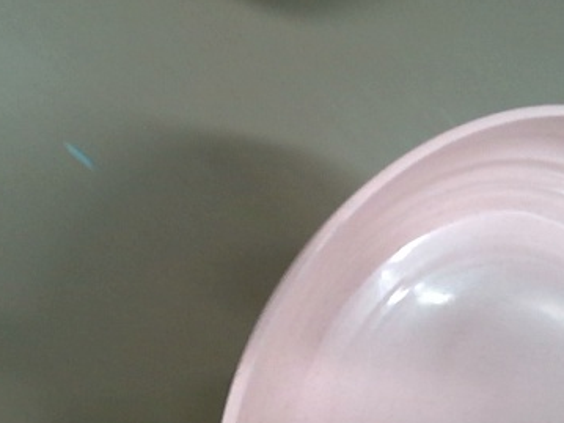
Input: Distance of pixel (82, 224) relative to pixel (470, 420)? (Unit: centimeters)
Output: That's roughly 21.8 centimeters.
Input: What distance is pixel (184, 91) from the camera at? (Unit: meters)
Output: That's 0.317 meters.
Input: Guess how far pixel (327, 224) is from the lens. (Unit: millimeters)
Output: 150 millimeters.
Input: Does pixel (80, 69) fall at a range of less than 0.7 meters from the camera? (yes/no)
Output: Yes.
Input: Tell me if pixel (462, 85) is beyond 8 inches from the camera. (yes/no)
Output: Yes.
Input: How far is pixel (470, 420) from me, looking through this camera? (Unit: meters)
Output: I'd say 0.174 meters.
